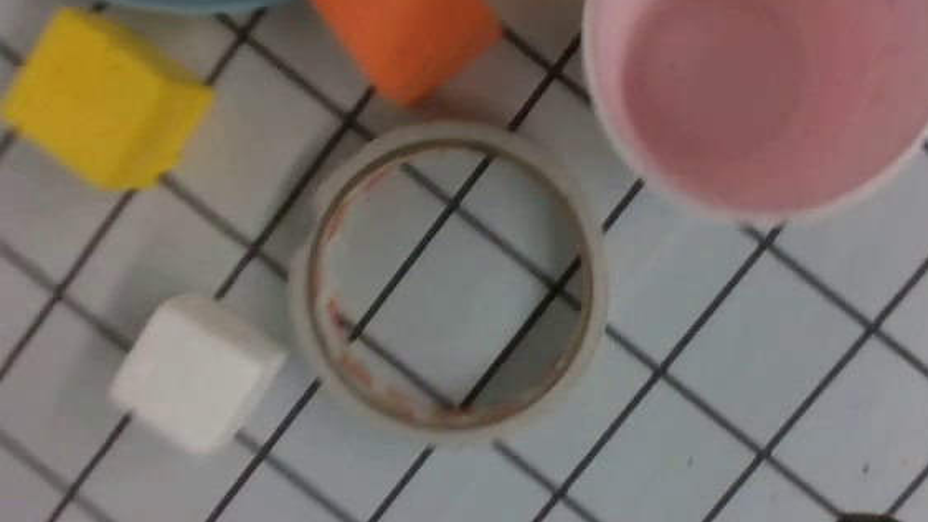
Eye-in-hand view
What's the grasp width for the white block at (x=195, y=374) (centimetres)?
Close to 4 centimetres.
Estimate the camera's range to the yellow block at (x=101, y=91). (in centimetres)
Roughly 28 centimetres from the viewpoint.
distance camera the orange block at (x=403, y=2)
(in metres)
The camera is 0.27 metres from the orange block at (x=403, y=2).
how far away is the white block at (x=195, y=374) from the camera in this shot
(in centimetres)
Close to 29 centimetres.
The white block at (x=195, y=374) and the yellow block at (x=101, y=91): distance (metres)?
0.08 metres or so.
